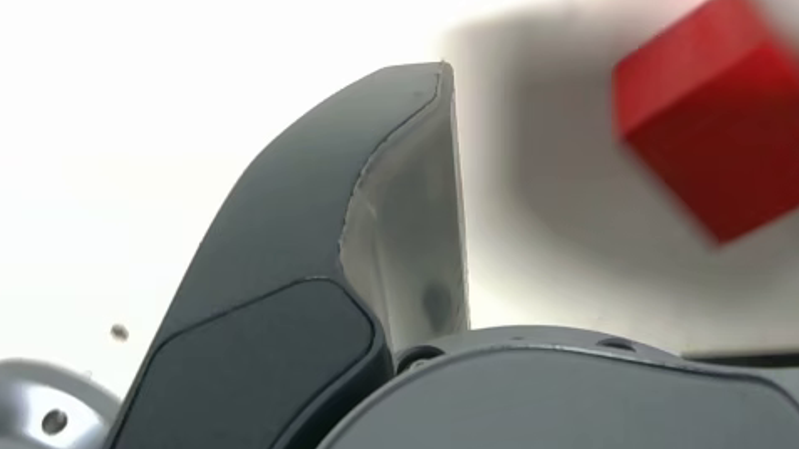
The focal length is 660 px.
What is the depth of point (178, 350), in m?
0.069
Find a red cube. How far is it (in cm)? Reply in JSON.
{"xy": [736, 134], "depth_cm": 14.3}
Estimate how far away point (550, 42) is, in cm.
18.3
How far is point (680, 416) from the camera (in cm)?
5.4
